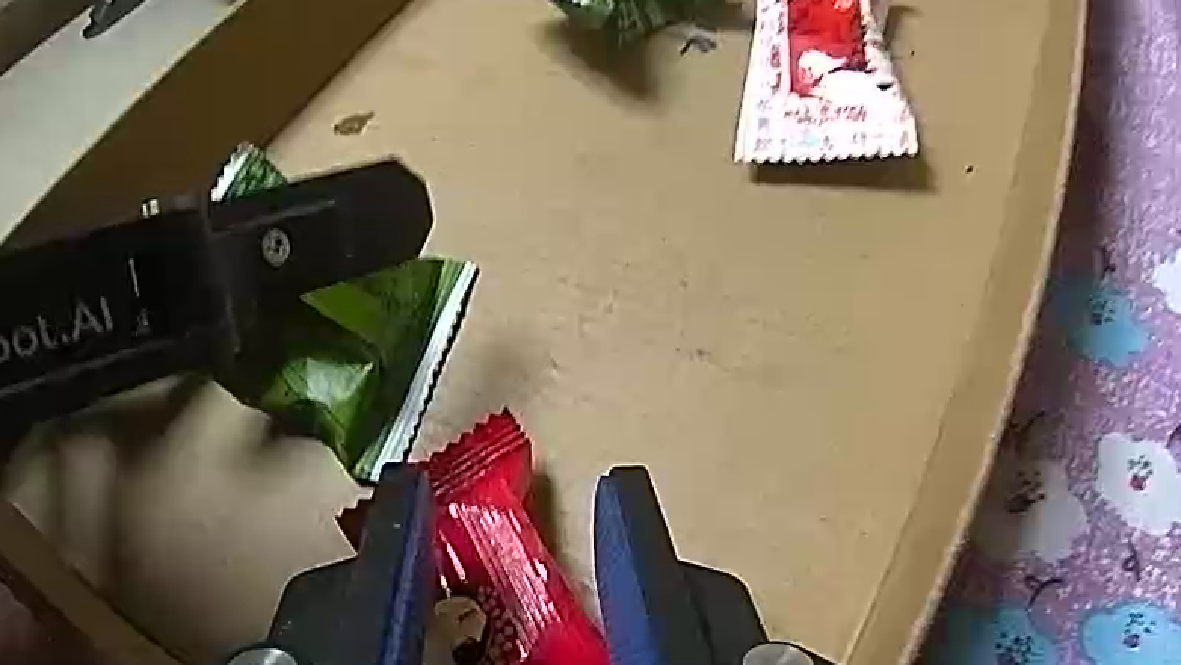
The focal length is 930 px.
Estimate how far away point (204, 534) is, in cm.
17.4
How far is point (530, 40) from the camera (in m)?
0.260
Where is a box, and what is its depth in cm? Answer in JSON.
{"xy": [798, 342], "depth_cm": 16.8}
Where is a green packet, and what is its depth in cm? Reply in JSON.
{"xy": [354, 361], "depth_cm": 17.6}
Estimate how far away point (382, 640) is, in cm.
8.4
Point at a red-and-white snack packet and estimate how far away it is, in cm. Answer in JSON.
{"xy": [823, 95], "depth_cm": 19.6}
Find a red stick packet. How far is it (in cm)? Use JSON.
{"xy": [530, 649], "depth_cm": 12.5}
